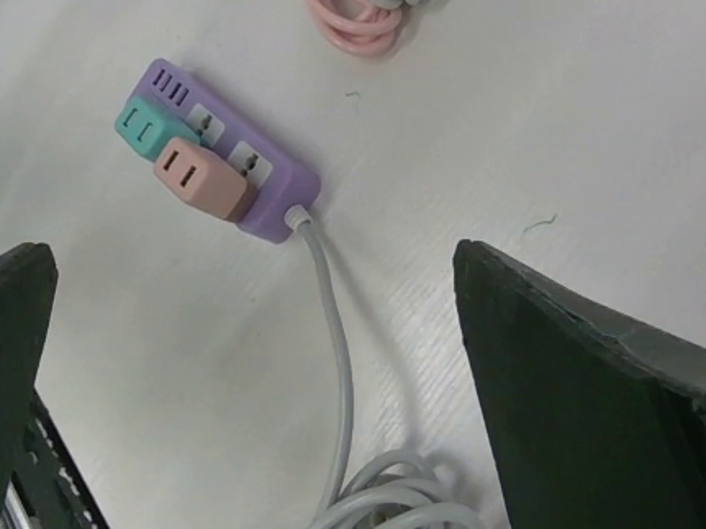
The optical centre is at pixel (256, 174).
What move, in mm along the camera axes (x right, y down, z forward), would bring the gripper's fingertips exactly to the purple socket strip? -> (19, -13, 249)
